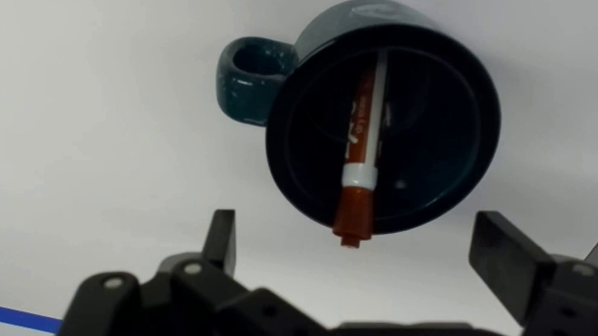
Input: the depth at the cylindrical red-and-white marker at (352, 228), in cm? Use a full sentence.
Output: In camera coordinates, the cylindrical red-and-white marker at (352, 228) has a depth of 21.6 cm.
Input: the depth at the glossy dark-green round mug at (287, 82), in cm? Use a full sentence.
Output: In camera coordinates, the glossy dark-green round mug at (287, 82) has a depth of 19.6 cm.
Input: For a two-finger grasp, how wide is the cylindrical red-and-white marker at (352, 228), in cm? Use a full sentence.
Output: From the image, the width of the cylindrical red-and-white marker at (352, 228) is estimated at 1.6 cm.
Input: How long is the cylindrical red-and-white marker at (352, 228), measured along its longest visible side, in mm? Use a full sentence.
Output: Tip to tip, the cylindrical red-and-white marker at (352, 228) measures about 95 mm.
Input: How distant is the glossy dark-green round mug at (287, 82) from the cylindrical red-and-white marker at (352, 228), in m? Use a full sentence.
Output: The real-world distance between the cylindrical red-and-white marker at (352, 228) and the glossy dark-green round mug at (287, 82) is approximately 0.077 m.
